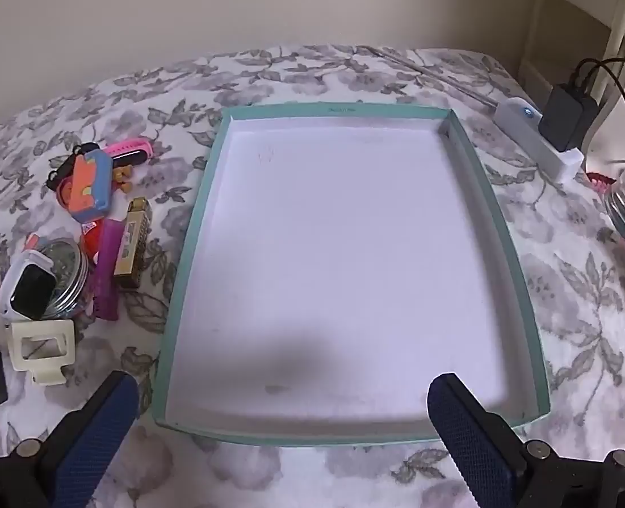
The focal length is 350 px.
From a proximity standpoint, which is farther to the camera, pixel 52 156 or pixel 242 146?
pixel 52 156

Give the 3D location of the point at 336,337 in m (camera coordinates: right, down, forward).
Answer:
(0.016, 0.053, 0.217)

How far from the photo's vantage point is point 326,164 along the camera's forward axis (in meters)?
0.307

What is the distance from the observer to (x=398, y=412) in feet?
0.615

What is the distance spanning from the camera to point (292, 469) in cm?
17.2

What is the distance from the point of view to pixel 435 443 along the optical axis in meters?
0.177

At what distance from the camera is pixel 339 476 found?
0.554 ft

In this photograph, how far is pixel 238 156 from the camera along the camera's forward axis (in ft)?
1.049

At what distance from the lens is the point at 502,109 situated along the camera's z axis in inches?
13.33

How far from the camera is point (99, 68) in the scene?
46.5 centimetres

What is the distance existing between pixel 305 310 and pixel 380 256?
6.8 cm

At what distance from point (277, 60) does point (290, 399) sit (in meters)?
0.442

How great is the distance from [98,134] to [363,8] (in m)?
0.424

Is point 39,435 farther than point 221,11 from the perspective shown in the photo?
No

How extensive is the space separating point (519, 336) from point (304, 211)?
0.186 metres

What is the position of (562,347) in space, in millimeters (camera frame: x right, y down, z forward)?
(188, 65, 205)

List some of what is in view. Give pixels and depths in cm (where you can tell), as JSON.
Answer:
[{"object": "shallow teal-rimmed tray", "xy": [189, 235], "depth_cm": 23.3}, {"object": "white power strip", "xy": [534, 138], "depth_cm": 30.9}, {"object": "black charger", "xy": [569, 116]}]
